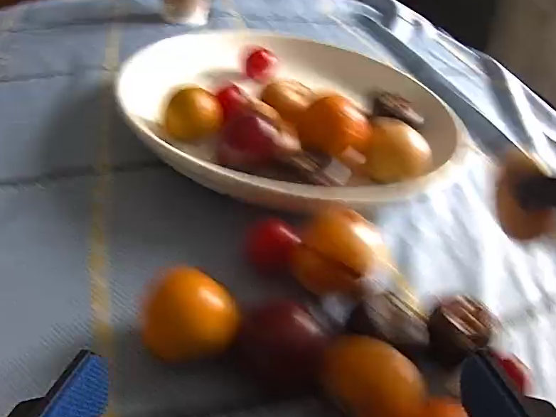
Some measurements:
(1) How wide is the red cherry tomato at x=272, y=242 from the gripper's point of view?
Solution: 2.4 cm
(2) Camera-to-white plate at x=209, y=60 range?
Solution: 36.1 cm
